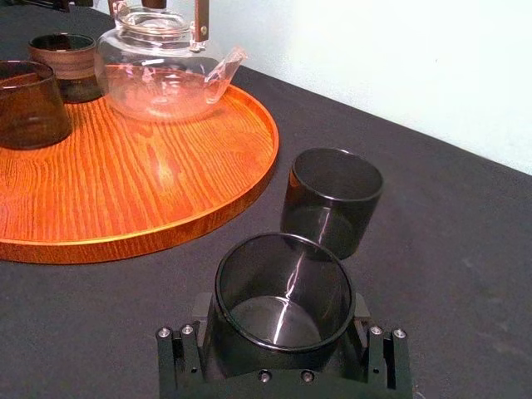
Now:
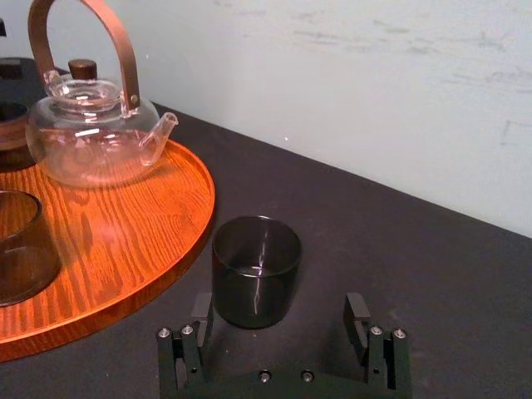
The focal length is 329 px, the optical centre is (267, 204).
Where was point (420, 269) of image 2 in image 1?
[492, 224]
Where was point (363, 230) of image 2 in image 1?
[430, 183]
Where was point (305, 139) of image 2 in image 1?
[365, 92]
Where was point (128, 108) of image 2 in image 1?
[197, 40]
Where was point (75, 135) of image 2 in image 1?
[142, 63]
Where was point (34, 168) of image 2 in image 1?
[100, 100]
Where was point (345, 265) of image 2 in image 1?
[413, 213]
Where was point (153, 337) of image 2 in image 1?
[225, 257]
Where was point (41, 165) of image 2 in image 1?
[107, 97]
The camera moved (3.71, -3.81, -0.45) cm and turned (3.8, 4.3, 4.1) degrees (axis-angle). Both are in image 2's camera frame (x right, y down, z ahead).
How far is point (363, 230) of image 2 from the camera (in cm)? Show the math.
Same point in image 1: (430, 183)
Lens distortion: small
With the camera's turn undone = (430, 183) rotated by (-3.8, -4.3, -4.1) degrees = (399, 195)
Shift in x = 399 − 363 = 36 px
Pixels from centre = 399 − 267 = 132 px
Depth = (focal length × move right − pixels from centre × move ahead) / shift = (329 × 3.71 − 132 × (-0.45)) / 36 = (1220.59 − (-59.4)) / 36 = 1279.99 / 36 = 35.6 cm
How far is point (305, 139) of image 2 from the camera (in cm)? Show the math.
Same point in image 1: (365, 92)
Lens distortion: small
With the camera's turn undone = (365, 92) rotated by (-3.8, -4.3, -4.1) degrees = (330, 112)
Shift in y = 112 − 139 = -27 px
Pixels from centre = 112 − 204 = -92 px
Depth = (focal length × move down − pixels from centre × move ahead) / shift = (329 × (-3.81) − (-92) × (-0.45)) / (-27) = (-1253.49 − 41.4) / (-27) = -1294.89 / (-27) = 48.0 cm
